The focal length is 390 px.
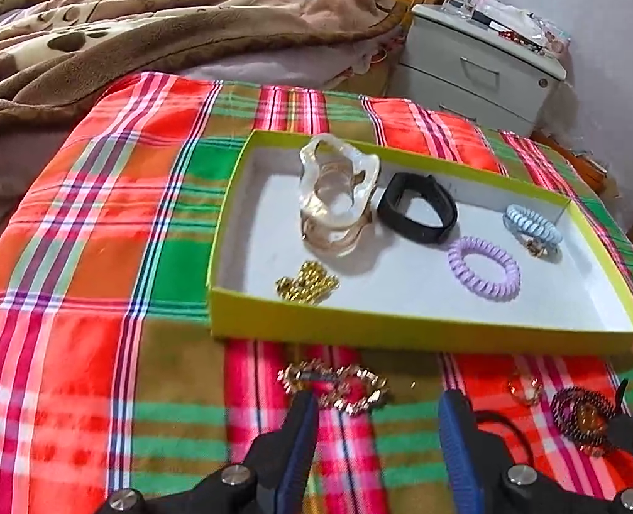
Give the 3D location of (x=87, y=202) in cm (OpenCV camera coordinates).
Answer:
(-15.8, -4.1, 23.0)

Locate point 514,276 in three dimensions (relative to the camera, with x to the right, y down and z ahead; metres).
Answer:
(0.133, 0.011, 0.237)

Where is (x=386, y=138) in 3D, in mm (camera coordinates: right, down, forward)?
(61, -109, 338)

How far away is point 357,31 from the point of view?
0.685 m

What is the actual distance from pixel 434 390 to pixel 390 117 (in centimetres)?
29.0

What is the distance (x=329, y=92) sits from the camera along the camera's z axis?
40.4 cm

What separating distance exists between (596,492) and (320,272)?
20.3 centimetres

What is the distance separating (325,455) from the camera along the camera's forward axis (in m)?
0.150

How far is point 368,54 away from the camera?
0.831m

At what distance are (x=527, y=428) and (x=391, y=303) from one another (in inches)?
4.07

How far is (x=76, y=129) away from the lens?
0.296m

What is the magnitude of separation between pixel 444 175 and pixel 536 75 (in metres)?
0.718

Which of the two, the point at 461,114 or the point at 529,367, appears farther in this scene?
the point at 461,114

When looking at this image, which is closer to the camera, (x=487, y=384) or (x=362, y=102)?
(x=487, y=384)

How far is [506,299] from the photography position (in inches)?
8.98

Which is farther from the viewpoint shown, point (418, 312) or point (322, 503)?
point (418, 312)

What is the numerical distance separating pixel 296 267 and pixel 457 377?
0.348 ft

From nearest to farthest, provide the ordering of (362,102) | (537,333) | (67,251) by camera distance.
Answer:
(537,333) → (67,251) → (362,102)

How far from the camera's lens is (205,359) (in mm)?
171

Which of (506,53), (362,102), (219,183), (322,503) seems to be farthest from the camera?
(506,53)

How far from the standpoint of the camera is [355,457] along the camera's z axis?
0.150 m

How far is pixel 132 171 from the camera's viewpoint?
25.8 cm
